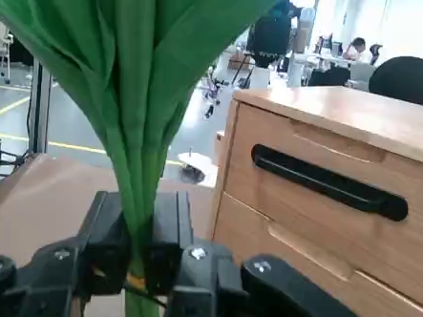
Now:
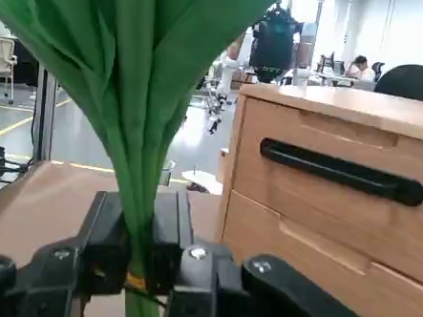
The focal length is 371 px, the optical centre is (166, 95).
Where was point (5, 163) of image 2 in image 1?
[1, 155]
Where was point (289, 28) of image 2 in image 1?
[288, 13]
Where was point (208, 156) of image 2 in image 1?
[204, 139]
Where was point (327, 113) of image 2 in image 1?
[317, 124]
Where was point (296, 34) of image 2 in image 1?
[294, 19]
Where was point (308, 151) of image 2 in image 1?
[298, 160]
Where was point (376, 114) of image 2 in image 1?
[365, 128]
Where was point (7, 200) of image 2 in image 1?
[3, 194]
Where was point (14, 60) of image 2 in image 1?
[10, 39]
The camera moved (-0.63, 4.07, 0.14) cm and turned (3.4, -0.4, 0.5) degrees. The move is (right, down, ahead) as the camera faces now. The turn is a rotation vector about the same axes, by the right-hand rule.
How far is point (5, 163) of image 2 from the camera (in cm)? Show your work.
Same point in image 1: (1, 155)
Lens distortion: small
Without the rotation = (1, 155) rotated by (-3.4, 0.4, -0.5) degrees = (3, 179)
Parallax in y = 179 - 163 = 16 px
Pixels from centre = 179 - 95 = 84 px
Depth = (focal length * move down - pixels from centre * move ahead) / parallax = (371 * 4.07 - 84 * 0.14) / 16 = (1509.97 - 11.76) / 16 = 1498.21 / 16 = 93.6 cm
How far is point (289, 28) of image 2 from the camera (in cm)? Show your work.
Same point in image 1: (288, 13)
Lens distortion: small
Without the rotation = (288, 13) rotated by (-3.4, 0.4, -0.5) degrees = (289, 35)
Parallax in y = 35 - 28 = 7 px, too small to triangulate
Depth by eye ≈ 234.8 cm
